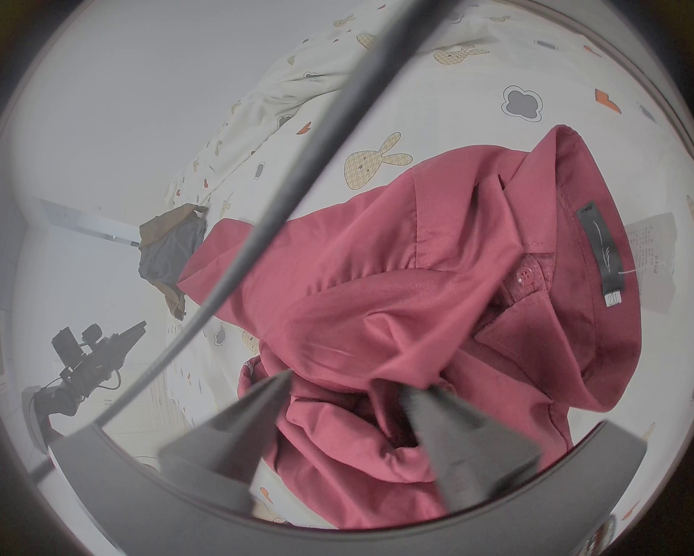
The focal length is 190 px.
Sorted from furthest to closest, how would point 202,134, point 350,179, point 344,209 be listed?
point 202,134 > point 350,179 > point 344,209

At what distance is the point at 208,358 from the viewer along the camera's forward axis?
35.8 cm

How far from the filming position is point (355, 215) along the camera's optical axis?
15.9 cm

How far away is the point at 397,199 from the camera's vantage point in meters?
0.116

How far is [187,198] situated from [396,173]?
1208 millimetres

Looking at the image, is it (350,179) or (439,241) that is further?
(350,179)

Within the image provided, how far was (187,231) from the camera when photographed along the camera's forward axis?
524mm

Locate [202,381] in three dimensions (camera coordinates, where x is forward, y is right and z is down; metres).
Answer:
(0.377, -0.375, 0.269)

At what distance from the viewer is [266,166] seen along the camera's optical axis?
351mm

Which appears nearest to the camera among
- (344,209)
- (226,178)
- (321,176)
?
(344,209)

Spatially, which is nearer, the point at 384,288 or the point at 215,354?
the point at 384,288

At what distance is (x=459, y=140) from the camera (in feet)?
0.451

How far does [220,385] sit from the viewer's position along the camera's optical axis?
309 millimetres

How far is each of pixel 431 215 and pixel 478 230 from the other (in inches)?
1.31

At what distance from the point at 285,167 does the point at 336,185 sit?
6.06 inches

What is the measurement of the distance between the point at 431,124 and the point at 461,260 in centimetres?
16.2

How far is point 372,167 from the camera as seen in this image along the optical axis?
0.189m

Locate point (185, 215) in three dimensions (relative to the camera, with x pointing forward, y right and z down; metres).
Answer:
(0.520, -0.572, -0.221)

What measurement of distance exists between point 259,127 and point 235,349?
521 mm

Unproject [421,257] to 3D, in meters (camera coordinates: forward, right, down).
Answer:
(0.116, 0.048, -0.013)

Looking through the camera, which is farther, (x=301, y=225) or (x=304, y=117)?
(x=304, y=117)

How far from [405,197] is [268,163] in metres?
0.368

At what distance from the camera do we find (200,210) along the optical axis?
1.870ft
